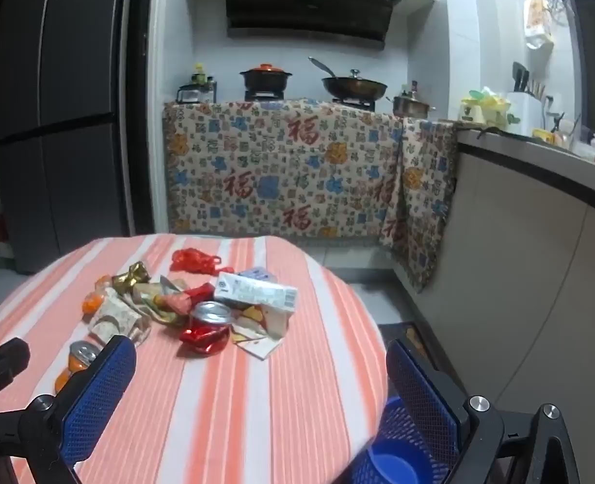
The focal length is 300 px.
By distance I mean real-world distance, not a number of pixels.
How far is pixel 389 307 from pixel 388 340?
0.760 ft

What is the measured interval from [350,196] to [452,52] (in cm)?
90.5

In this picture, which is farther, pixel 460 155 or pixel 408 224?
pixel 408 224

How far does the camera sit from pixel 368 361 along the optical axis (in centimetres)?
37.8

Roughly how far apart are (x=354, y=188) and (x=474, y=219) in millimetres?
536

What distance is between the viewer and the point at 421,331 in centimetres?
111.5

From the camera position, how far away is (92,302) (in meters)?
0.368

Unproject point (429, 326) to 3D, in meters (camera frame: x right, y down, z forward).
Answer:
(0.514, 0.313, 1.035)

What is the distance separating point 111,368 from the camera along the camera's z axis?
8.0 centimetres

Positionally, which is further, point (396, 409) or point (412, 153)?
point (412, 153)

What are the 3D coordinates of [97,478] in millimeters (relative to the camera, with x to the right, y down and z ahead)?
(-182, 228, 167)

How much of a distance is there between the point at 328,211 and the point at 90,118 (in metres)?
1.093

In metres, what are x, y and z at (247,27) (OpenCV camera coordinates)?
(-0.243, -1.248, 1.394)

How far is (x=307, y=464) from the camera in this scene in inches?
9.33

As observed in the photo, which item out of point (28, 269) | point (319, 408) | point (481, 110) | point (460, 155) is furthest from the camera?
point (28, 269)

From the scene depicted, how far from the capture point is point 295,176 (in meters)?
1.167

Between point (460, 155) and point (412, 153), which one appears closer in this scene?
point (460, 155)

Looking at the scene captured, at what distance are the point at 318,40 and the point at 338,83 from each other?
0.476 meters

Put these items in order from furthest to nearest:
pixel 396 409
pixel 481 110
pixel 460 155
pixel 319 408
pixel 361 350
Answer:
1. pixel 481 110
2. pixel 460 155
3. pixel 396 409
4. pixel 361 350
5. pixel 319 408

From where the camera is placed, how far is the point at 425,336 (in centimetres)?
106.1

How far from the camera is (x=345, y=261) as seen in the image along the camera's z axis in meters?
1.381

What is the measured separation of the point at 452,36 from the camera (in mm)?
1038

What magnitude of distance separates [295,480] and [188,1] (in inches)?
73.24
